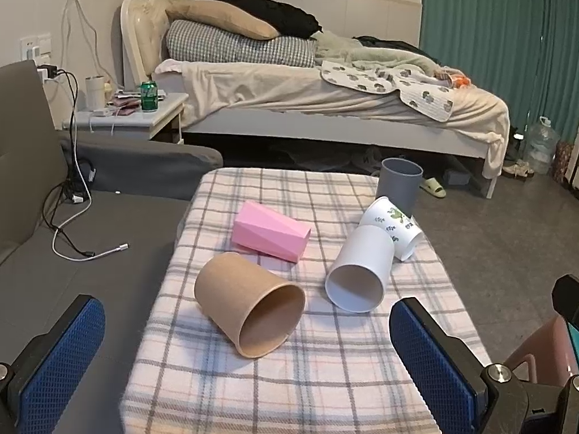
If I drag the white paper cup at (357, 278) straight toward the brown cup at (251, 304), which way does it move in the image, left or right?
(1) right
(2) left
2
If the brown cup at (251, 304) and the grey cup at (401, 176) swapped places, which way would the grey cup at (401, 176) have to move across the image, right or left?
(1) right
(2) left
2
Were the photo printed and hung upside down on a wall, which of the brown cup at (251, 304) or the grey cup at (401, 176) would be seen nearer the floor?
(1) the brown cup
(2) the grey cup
2
